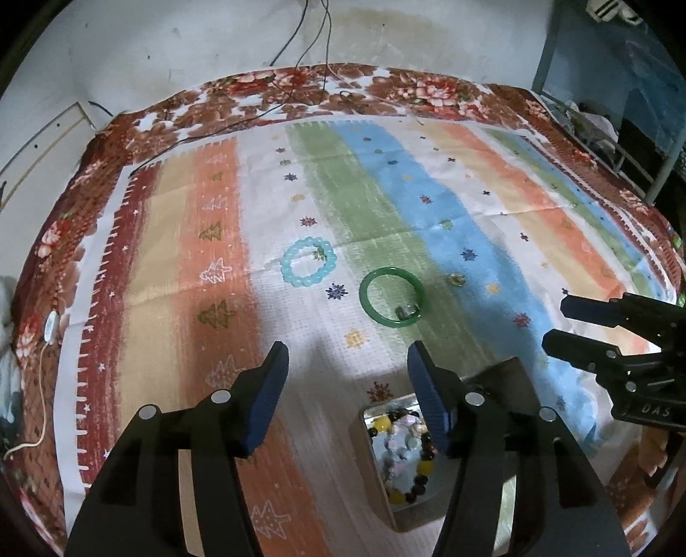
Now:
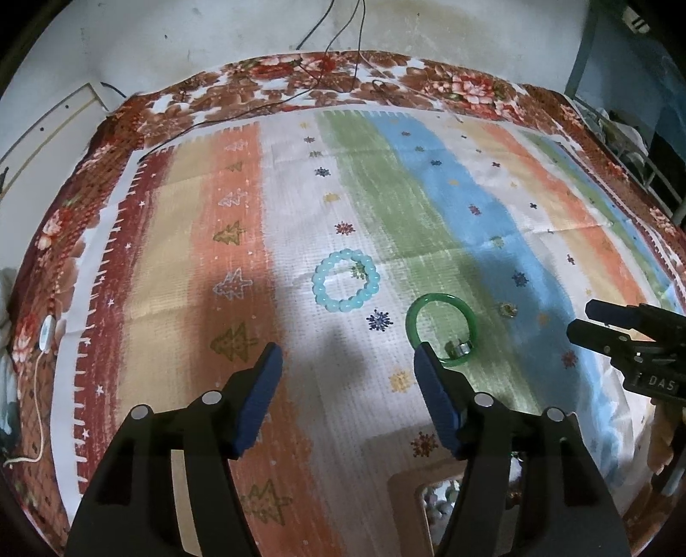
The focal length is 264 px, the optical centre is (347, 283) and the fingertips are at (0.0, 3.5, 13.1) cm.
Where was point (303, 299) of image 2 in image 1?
[273, 278]
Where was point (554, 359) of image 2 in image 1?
[505, 320]
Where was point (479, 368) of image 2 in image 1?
[428, 329]
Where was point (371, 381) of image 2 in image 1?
[329, 339]
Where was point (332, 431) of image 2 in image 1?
[297, 382]
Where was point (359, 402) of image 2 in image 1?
[320, 357]
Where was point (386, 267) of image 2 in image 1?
[343, 250]
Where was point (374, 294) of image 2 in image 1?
[332, 271]
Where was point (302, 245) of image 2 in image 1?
[273, 237]
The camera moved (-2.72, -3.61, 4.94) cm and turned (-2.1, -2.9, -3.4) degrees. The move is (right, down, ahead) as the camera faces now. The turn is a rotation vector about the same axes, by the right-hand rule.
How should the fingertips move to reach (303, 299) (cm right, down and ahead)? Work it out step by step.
In image 1: (273, 278)
Lens distortion: small
With the camera's turn undone = (273, 278) rotated by (2.1, 2.9, 3.4) degrees = (288, 264)
Parallax in y = 264 - 299 = -35 px
Pixels from centre = 264 - 283 = -19 px
Depth = (focal length * move down - pixels from centre * move ahead) / parallax = (264 * (-3.61) - (-19) * 4.94) / (-35) = (-953.04 - (-93.86)) / (-35) = -859.18 / (-35) = 24.5 cm
Right of the camera = (x - centre x) * depth / focal length = (303 - 347) * 24.5 / 264 = -4.1 cm
Down from the camera = (y - centre y) * depth / focal length = (299 - 283) * 24.5 / 264 = 1.5 cm
Offset = (right, down, depth) - fingertips = (-4.1, 1.5, 24.5) - (0.0, 3.5, 13.1) = (-4.1, -2.0, 11.4) cm
Between the fingers? no
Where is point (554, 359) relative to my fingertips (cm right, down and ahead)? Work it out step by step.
In image 1: (505, 320)
Lens distortion: too large to triangulate
Depth ≈ 21.4 cm
Right of the camera ≈ 22.7 cm
Down from the camera ≈ 8.3 cm
Offset = (right, down, depth) - fingertips = (22.7, 8.3, 21.4) - (0.0, 3.5, 13.1) = (22.7, 4.8, 8.3) cm
Between the fingers? no
